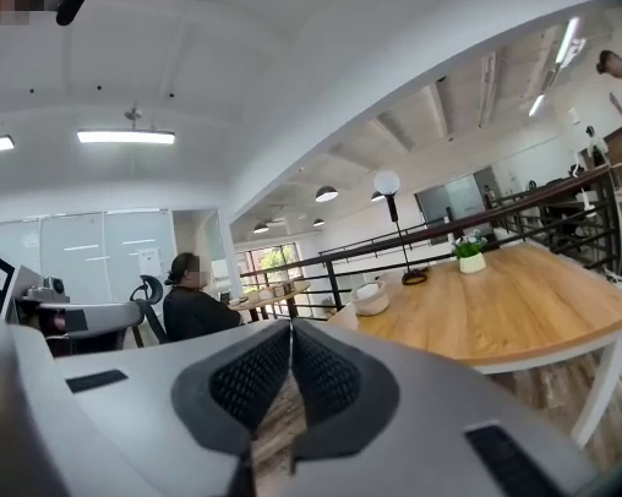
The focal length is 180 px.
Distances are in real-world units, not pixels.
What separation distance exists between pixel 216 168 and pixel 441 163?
6506 mm

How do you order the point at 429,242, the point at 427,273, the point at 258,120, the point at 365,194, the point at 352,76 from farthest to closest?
the point at 365,194
the point at 429,242
the point at 258,120
the point at 352,76
the point at 427,273

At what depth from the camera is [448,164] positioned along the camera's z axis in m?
4.89

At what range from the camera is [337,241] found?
308.31 inches

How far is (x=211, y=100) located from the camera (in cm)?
220.0

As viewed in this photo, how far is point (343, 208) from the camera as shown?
7302 mm

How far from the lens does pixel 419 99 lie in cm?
321.8

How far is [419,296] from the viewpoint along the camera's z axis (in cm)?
79.9

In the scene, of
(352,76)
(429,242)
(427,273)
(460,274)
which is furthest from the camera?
(429,242)

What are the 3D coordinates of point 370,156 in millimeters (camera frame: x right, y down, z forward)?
(1970, -2937, 5494)

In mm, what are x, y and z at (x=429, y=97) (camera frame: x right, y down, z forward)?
(2795, -3325, 3114)

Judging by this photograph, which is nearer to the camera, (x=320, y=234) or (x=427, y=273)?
(x=427, y=273)

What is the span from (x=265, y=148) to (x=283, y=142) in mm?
441

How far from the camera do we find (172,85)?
162.4 cm

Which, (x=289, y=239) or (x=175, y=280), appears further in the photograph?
(x=289, y=239)

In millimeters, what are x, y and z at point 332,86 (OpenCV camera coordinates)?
(279, -1758, 1611)

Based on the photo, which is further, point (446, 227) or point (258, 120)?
point (258, 120)

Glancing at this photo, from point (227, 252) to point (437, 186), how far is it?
670.3cm

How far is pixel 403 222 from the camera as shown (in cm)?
612.4

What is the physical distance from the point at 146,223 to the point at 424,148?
7.71 metres

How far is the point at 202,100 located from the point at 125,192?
204.1cm

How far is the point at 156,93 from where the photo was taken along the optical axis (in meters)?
1.61

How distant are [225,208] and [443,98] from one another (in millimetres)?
5455
